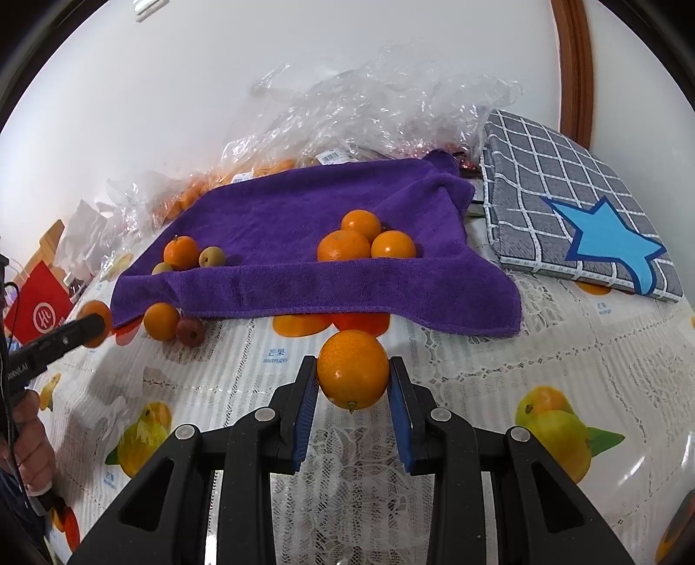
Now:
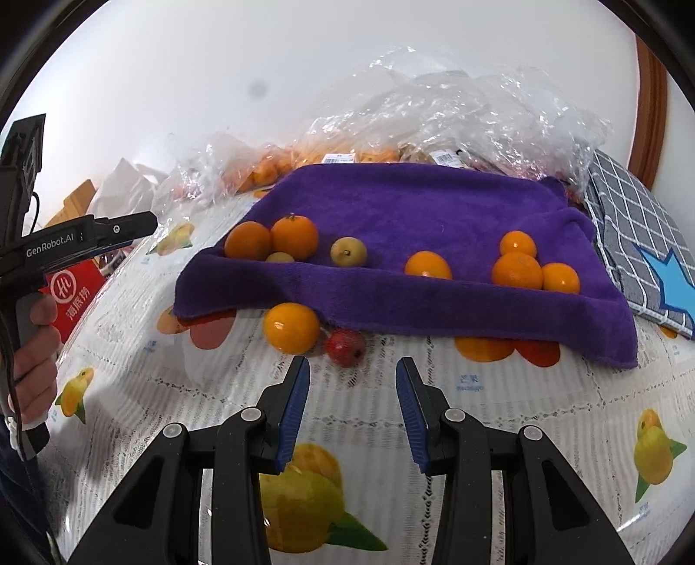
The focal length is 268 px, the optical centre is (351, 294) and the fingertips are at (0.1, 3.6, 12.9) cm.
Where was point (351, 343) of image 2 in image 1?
[185, 326]
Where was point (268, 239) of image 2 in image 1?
[160, 258]
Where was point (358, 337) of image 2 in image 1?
[192, 322]
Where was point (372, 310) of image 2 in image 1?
[208, 300]
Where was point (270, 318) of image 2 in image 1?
[147, 315]
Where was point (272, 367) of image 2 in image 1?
[152, 353]
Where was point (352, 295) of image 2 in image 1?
[191, 290]
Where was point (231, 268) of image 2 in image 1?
[134, 284]
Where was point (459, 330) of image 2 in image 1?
[273, 309]
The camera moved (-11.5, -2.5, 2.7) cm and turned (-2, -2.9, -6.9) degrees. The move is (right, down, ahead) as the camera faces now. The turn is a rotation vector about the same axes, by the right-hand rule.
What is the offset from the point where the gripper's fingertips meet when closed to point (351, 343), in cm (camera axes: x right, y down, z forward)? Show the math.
Match in image 1: (185, 326)
Lens distortion: too large to triangulate
Depth ≈ 15.2 cm
Right of the camera = (x - centre x) * depth / focal length = (351 - 351) * 15.2 / 268 = 0.0 cm
Down from the camera = (y - centre y) * depth / focal length = (343 - 294) * 15.2 / 268 = 2.8 cm
From the fingertips = (right, down, depth) - fingertips = (0.0, 2.8, 15.2) - (0.1, 3.6, 12.9) = (-0.1, -0.8, 2.3) cm
Between the fingers? no
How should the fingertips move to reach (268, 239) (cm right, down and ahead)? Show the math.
Match in image 1: (160, 258)
Lens distortion: too large to triangulate
Depth ≈ 20.8 cm
Right of the camera ≈ -6.8 cm
Down from the camera ≈ -4.5 cm
From the fingertips = (right, down, depth) - fingertips = (-6.8, -4.5, 20.8) - (0.1, 3.6, 12.9) = (-6.9, -8.1, 7.9) cm
Between the fingers? no
